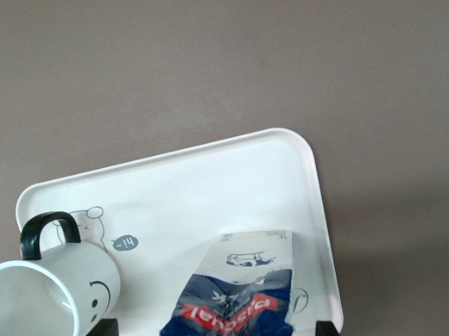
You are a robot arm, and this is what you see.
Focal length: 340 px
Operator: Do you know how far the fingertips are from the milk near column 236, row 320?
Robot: roughly 15 millimeters
